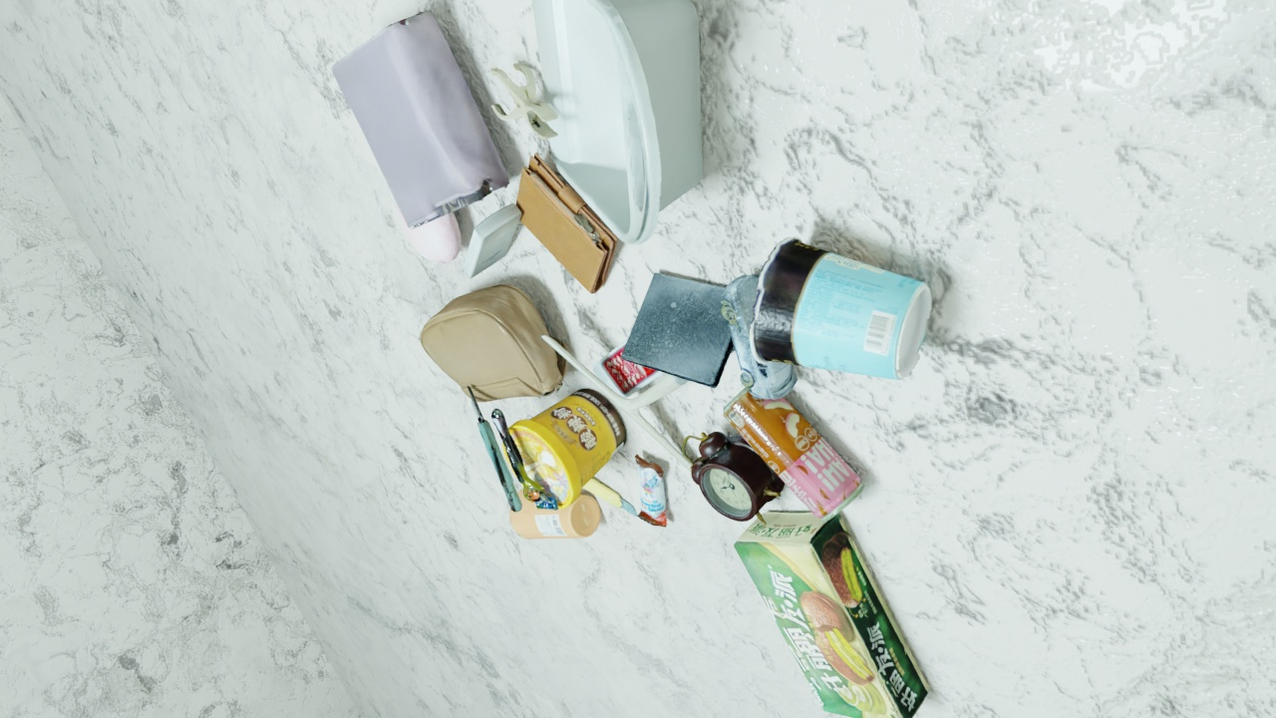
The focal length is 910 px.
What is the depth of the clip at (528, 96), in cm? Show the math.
Edge pixels: (515, 62), (551, 138)
Physical span across the view ≈ 8.2 cm
Span in pixels = √((551 − 515)² + (138 − 62)²) = 84 px
Distance from the camera = focal length × physical span ÷ span in pixels = 910 × 8.2 ÷ 84 = 88.8 cm
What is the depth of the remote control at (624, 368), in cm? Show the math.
Edge pixels: (607, 354), (645, 385)
Physical span across the view ≈ 5.6 cm
Span in pixels = √((645 − 607)² + (385 − 354)²) = 49 px
Distance from the camera = focal length × physical span ÷ span in pixels = 910 × 5.6 ÷ 49 = 104.0 cm
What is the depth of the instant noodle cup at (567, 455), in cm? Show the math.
Edge pixels: (525, 471), (623, 423)
Physical span across the view ≈ 13.4 cm
Span in pixels = √((623 − 525)² + (471 − 423)²) = 109 px
Distance from the camera = focal length × physical span ÷ span in pixels = 910 × 13.4 ÷ 109 = 111.9 cm
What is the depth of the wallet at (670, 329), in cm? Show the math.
Edge pixels: (636, 317), (732, 349)
Physical span across the view ≈ 9.9 cm
Span in pixels = √((732 − 636)² + (349 − 317)²) = 101 px
Distance from the camera = focal length × physical span ÷ span in pixels = 910 × 9.9 ÷ 101 = 89.2 cm
